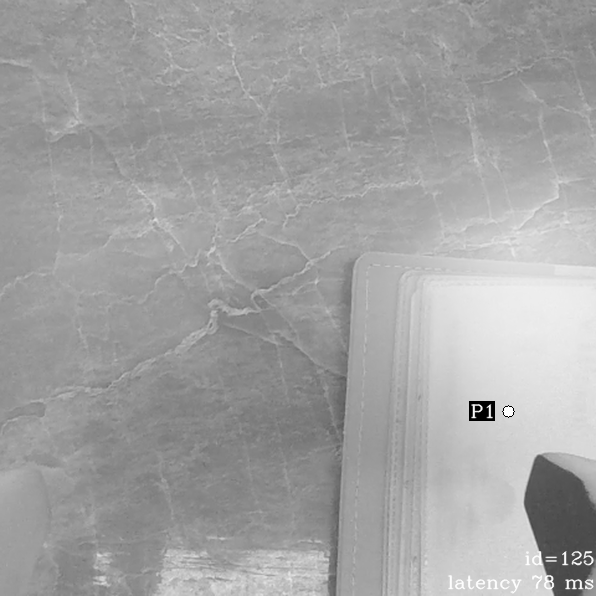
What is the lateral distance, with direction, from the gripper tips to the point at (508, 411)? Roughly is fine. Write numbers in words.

right: six centimetres

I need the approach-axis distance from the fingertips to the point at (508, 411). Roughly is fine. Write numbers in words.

four centimetres

